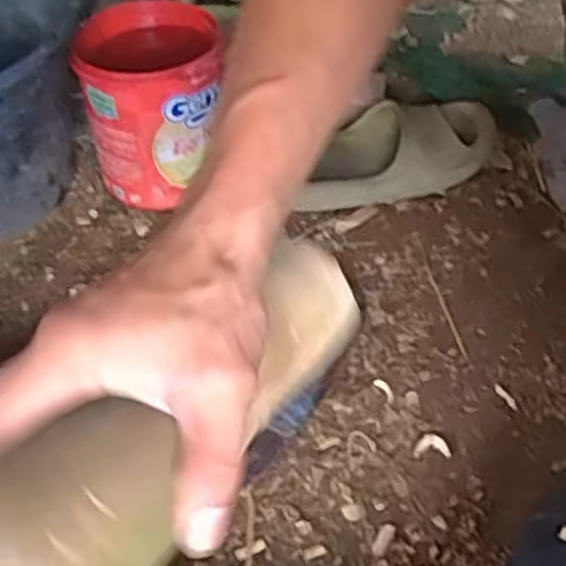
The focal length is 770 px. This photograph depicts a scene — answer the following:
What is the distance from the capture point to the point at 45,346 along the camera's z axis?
0.887ft

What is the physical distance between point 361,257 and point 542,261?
0.539ft

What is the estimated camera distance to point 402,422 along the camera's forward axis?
0.61 meters

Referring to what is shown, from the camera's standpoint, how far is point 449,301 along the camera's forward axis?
688mm

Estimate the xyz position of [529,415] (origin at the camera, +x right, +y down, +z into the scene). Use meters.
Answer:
(0.193, 0.104, 0.617)

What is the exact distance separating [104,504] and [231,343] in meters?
0.07

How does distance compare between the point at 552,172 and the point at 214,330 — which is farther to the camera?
the point at 552,172

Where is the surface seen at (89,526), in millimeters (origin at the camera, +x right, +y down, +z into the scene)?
(-61, 76, 240)

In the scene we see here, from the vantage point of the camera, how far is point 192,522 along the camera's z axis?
266 millimetres

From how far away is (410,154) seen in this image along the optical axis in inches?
30.26

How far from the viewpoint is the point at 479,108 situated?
84.4 centimetres

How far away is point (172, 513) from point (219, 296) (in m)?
0.08

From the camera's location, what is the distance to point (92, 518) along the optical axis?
242mm

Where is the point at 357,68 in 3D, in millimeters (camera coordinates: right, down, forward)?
(33, -97, 349)

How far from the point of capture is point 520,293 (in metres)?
0.69

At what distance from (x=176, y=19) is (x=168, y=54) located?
3.5 cm

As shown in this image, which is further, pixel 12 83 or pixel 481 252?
pixel 481 252

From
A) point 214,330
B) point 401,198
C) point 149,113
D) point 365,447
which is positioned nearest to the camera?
point 214,330

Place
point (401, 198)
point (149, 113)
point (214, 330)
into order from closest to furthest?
point (214, 330), point (149, 113), point (401, 198)

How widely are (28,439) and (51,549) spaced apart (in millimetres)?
49

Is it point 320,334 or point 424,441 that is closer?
point 320,334

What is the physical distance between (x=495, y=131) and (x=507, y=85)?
87 mm

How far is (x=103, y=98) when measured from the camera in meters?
0.68
